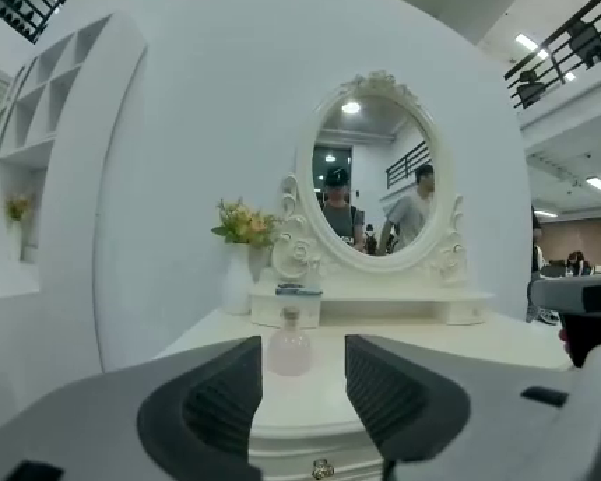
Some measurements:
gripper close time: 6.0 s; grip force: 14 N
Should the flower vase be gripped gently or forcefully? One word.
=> Gently
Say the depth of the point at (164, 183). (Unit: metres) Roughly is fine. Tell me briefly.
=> 0.64 m from the camera.
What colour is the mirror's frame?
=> The mirror's frame is white.
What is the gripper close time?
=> The gripper close time is 6.0 s.
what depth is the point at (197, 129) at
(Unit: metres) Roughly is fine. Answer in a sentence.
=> The depth is 0.64 m.
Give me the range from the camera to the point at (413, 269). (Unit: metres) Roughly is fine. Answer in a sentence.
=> The point at (413, 269) sits about 0.62 m away.
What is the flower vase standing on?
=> The vase is standing on a dressing table.
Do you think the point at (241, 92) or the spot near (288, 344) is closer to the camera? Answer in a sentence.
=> The spot near (288, 344) is closer to the camera.
